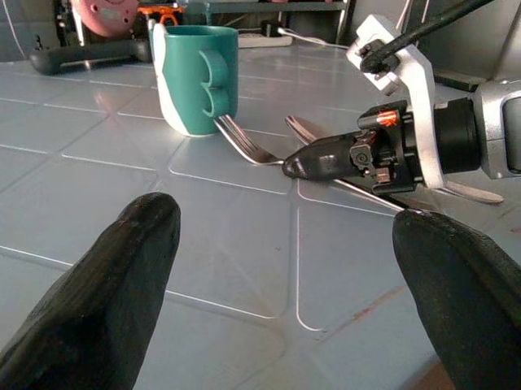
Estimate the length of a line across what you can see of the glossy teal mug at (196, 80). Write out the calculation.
True span ≈ 7.7 cm
Endpoints: (156, 80), (238, 80)
Span in the image = 238 − 156 = 82 px
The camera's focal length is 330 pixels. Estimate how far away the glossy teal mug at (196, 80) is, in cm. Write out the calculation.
Depth = focal length × true span ÷ span in the image = 330 × 7.7 ÷ 82 = 31.0 cm
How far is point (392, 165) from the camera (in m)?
0.213
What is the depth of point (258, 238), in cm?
20.4
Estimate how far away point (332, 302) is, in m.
0.165
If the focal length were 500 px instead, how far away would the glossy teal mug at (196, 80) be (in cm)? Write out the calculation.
Depth = focal length × true span ÷ span in the image = 500 × 7.7 ÷ 82 = 47.0 cm
